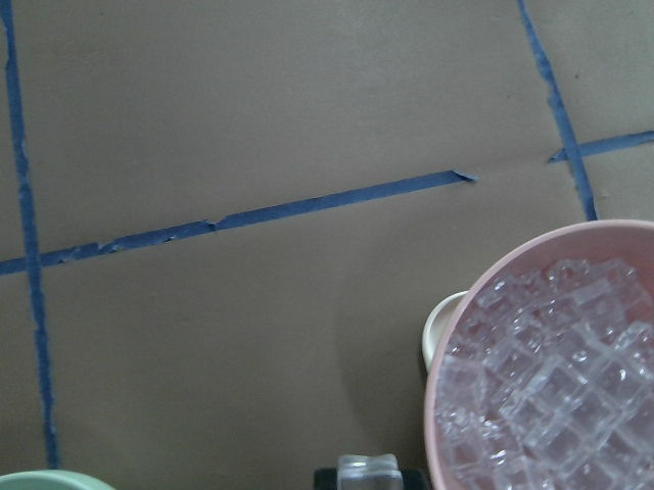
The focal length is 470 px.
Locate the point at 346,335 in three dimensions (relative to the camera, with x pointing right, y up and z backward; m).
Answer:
(0.013, -0.063, -0.321)

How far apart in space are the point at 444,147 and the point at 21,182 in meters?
0.30

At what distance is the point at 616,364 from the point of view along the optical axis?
263 millimetres

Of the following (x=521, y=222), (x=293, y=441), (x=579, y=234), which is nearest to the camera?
(x=579, y=234)

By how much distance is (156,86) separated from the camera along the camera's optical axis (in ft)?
1.16

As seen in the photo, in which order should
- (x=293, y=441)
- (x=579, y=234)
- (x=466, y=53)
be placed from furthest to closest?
(x=466, y=53)
(x=293, y=441)
(x=579, y=234)

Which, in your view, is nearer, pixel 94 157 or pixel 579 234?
pixel 579 234

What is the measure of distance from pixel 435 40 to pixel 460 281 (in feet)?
0.60

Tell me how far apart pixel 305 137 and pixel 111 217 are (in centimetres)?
14.9

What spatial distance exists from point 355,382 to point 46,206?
9.79 inches

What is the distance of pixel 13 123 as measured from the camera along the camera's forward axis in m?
0.35

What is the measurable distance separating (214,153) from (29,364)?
0.19 m

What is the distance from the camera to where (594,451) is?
0.837ft

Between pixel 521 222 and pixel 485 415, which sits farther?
pixel 521 222

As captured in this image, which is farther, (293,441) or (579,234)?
(293,441)

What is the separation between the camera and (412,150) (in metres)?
0.34

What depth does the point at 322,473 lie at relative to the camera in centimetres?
14.4

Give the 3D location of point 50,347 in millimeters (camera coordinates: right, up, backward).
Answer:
(-186, -70, -316)

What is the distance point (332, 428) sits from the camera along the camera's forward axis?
310 millimetres

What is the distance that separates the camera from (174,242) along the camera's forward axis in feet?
1.08

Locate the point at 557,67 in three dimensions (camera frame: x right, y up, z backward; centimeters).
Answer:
(17.4, 13.3, -35.6)

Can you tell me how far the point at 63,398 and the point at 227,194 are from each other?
17.4 cm

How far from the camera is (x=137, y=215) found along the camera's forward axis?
333 mm
